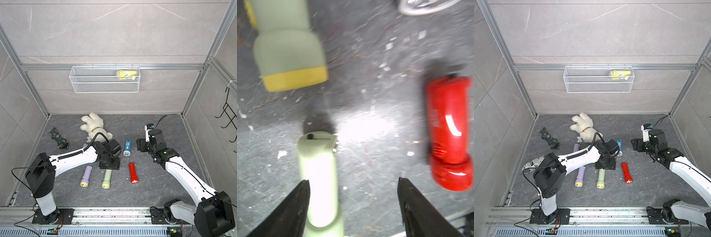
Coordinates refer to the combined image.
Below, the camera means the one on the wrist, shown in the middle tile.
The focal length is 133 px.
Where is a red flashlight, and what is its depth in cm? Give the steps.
Pixel: (449, 133)
Opposite edges: (448, 76), (451, 190)
Span in the image = √((451 − 448)² + (190 − 76)²) = 114 px
Real span ≈ 12.3 cm
Depth = focal length × real span / span in the image = 133 × 12.3 / 114 = 14.4 cm
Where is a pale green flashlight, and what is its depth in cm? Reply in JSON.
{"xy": [317, 174], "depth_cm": 12.8}
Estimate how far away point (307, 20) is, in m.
0.098
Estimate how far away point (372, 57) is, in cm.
13.3
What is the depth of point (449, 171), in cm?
15.0
